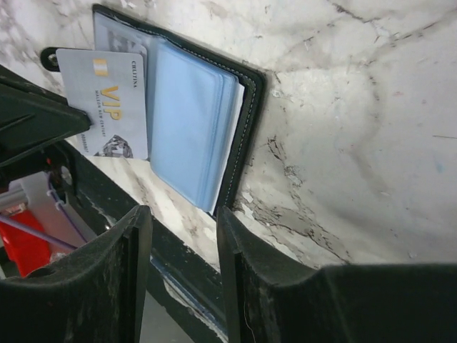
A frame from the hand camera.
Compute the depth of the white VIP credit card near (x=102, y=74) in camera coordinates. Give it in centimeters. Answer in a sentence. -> The depth of the white VIP credit card near (x=102, y=74) is 20.1 cm.
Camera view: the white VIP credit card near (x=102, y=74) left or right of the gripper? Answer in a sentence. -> Relative to my fingers, the white VIP credit card near (x=102, y=74) is on my left.
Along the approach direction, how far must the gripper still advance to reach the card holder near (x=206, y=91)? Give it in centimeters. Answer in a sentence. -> Along the gripper's pointing direction, the card holder near (x=206, y=91) lies ahead of the fingertips by 6.4 cm.
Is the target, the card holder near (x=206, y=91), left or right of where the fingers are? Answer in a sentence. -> In this image, the card holder near (x=206, y=91) sits on the gripper's right.
